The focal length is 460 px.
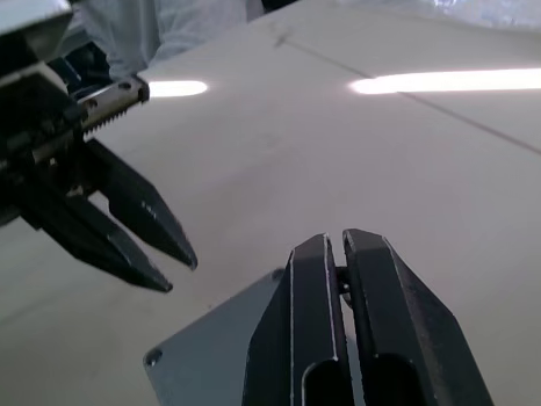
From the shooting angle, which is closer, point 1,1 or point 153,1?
point 1,1

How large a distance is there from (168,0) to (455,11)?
54.3 cm

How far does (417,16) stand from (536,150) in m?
0.254

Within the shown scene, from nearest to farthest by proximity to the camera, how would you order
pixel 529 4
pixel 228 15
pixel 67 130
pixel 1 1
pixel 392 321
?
1. pixel 392 321
2. pixel 1 1
3. pixel 67 130
4. pixel 529 4
5. pixel 228 15

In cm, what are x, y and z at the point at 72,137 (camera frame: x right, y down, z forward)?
(-7.9, -2.6, 18.9)

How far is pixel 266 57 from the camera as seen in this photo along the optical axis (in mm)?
480

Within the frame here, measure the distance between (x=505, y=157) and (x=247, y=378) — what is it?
0.897 feet

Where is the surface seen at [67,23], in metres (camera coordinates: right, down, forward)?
(-0.065, -0.058, 0.153)

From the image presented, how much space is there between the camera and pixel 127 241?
7.13 inches

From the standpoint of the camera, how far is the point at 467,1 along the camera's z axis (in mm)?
477

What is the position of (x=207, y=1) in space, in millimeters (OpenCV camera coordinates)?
(-110, -353, 818)

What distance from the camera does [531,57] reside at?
36.9 cm

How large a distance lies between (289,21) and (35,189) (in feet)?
1.438

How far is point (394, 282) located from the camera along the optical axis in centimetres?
7.1

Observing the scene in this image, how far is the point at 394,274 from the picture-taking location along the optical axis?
73 mm

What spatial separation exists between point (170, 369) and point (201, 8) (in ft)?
2.573

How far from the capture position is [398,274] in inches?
2.87

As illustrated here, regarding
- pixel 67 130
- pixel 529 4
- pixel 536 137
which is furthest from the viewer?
pixel 529 4

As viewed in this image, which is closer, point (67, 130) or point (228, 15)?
point (67, 130)

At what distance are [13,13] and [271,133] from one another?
240 mm

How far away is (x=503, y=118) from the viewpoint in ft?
1.035

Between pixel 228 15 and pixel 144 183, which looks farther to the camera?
pixel 228 15

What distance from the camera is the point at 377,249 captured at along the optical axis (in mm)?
80
